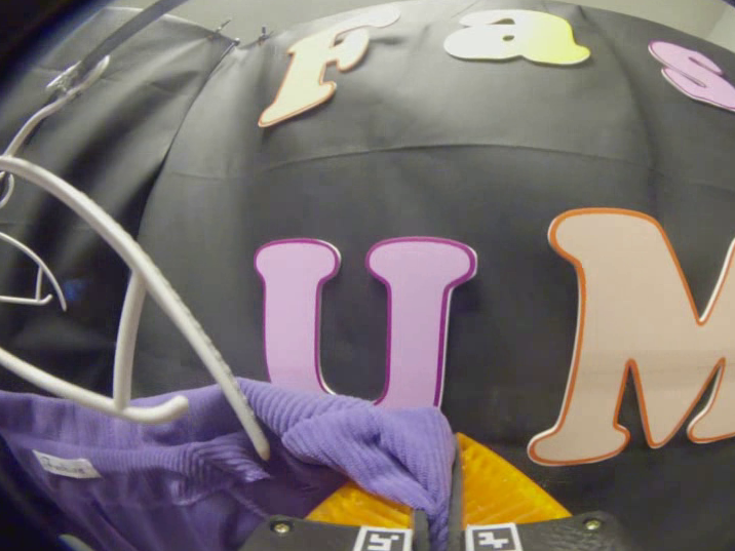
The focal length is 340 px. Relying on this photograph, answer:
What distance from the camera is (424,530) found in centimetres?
6.0

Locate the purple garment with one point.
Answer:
(188, 467)

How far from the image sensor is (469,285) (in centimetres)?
32.2

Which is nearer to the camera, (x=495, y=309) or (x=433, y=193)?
(x=495, y=309)

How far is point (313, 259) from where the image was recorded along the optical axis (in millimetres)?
406

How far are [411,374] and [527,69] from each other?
505mm

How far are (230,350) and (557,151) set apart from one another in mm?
518

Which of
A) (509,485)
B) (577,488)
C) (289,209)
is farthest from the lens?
(289,209)

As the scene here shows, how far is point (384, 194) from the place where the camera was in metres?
0.379

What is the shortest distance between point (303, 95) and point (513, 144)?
0.393m

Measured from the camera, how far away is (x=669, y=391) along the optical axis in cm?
20.7

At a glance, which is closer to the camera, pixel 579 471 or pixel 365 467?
pixel 365 467

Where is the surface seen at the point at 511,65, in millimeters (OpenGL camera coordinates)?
(188, 368, -361)

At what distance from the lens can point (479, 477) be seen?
84 millimetres

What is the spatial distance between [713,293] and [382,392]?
1.310 ft

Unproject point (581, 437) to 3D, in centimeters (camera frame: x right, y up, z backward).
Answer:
(21.3, -19.1, -24.5)

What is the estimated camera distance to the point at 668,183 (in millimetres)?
239

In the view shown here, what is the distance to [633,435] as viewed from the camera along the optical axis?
220mm
